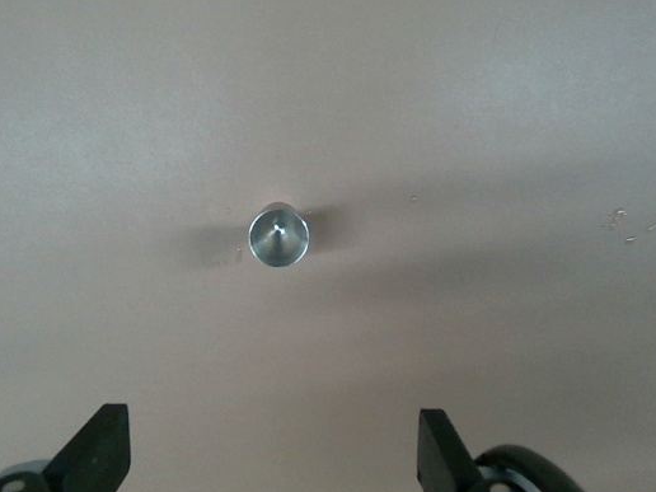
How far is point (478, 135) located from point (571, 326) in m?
0.240

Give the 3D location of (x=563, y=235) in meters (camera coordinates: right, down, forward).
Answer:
(0.256, -0.011, 0.545)

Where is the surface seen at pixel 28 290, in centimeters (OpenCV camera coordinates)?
(-30.7, 4.6, 48.8)

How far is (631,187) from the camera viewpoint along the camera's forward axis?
54.5 centimetres

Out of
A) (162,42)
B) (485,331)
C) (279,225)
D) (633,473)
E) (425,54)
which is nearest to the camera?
(279,225)

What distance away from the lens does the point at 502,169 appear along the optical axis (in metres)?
0.525

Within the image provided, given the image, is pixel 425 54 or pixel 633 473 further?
pixel 633 473

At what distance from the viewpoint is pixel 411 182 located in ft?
1.693

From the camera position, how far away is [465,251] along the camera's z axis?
535 mm

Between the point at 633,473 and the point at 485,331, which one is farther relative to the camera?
the point at 633,473

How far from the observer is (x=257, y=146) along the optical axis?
0.492m

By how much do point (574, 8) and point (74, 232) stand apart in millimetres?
553

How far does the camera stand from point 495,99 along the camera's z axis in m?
0.512

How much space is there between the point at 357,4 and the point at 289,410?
42.7cm

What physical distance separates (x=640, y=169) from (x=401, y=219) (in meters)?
0.266

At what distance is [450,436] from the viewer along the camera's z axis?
13.4 centimetres

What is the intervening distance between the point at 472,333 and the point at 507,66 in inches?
11.17

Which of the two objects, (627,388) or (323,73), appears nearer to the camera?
(323,73)

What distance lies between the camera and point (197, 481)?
1.775 feet

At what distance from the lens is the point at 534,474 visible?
107mm

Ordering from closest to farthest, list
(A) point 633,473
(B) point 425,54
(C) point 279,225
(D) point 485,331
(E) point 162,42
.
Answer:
(C) point 279,225 < (E) point 162,42 < (B) point 425,54 < (D) point 485,331 < (A) point 633,473

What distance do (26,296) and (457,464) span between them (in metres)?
0.501

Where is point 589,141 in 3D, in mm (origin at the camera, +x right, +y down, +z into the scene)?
(276, -110, 531)
